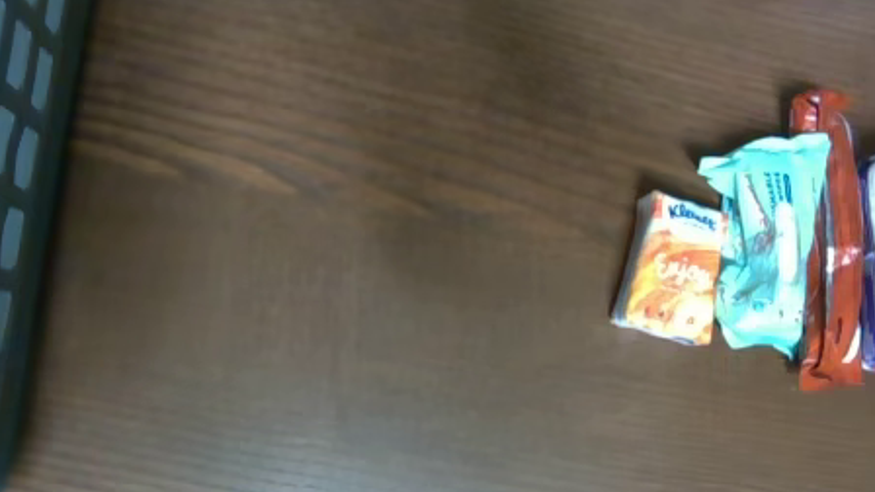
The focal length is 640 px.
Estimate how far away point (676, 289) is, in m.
0.33
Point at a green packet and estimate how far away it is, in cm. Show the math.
Position in the image: (766, 178)
Opposite edges: (737, 346), (767, 139)
Size in pixels = √((767 − 737)² + (346 − 139)²) = 209 px
True size ≈ 11.4 cm
Distance = focal length × true size ÷ size in pixels = 640 × 11.4 ÷ 209 = 34.9 cm
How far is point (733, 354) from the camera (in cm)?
37.1
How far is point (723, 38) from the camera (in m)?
0.38
